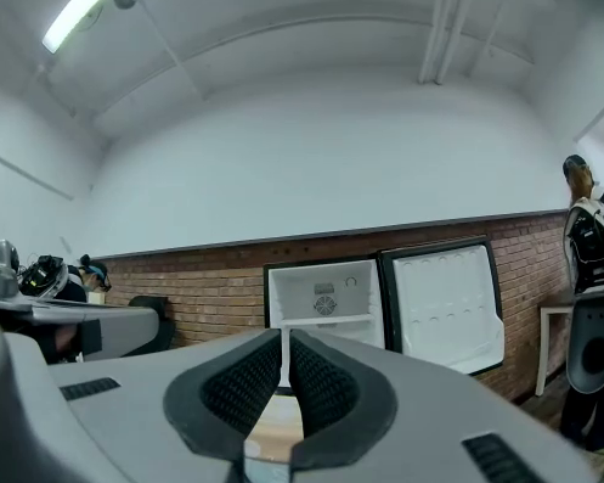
measured depth of the spot at (214, 318) ... 1.074m
the spot at (344, 127) depth estimate ... 1.179m
the spot at (187, 212) depth (from camera) ... 1.144m
the spot at (193, 246) distance from lens ... 1.082m
the spot at (366, 222) distance to camera ... 0.998m
lens-to-spot at (389, 144) distance ... 1.110m
dist the spot at (344, 127) to the spot at (187, 212) ... 1.265m
Distance (the spot at (193, 246), the spot at (366, 222)) ... 1.074m
